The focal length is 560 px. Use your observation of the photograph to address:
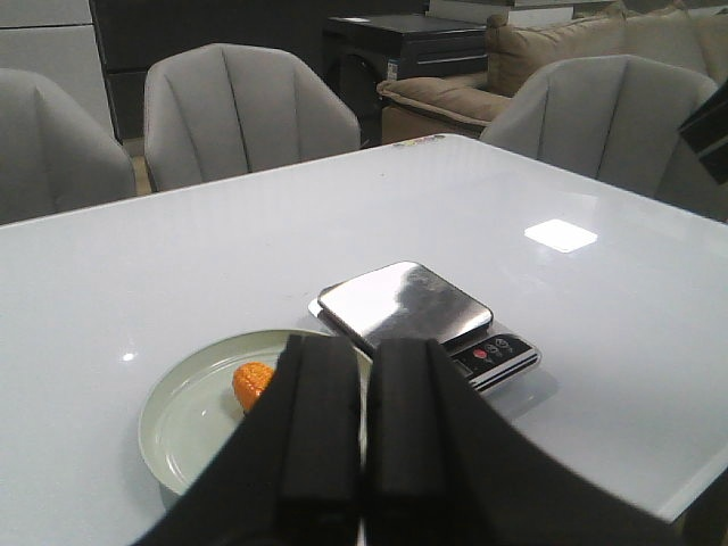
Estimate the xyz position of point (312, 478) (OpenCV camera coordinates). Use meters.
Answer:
(-0.007, 0.030, 0.074)

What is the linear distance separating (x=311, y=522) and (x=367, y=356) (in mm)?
436

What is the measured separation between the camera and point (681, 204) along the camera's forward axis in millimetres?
1115

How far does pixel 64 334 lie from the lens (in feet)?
1.872

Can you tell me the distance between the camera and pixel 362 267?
0.698m

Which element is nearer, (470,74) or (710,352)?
(710,352)

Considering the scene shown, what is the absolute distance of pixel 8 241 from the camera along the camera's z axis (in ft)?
2.449

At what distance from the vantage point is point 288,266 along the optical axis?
698mm

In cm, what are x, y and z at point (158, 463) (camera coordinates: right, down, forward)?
(-15.0, 15.7, 40.8)

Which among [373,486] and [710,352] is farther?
[710,352]

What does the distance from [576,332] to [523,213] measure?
0.981 ft

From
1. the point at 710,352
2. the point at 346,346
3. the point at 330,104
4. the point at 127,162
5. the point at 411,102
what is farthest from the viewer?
the point at 411,102

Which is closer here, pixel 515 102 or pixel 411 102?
pixel 515 102

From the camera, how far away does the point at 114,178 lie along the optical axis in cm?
102.3

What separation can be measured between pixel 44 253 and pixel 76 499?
0.417m

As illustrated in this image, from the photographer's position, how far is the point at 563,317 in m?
0.609

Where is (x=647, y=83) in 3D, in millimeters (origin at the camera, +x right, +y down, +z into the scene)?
(573, -332, 1139)

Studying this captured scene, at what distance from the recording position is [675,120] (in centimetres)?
110.4

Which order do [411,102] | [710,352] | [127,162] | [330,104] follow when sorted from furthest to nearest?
[411,102] > [330,104] > [127,162] > [710,352]

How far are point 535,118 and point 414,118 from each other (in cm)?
77.7

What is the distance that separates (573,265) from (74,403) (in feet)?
1.885

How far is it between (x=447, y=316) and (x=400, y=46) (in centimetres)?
169.5

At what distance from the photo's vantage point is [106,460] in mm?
430
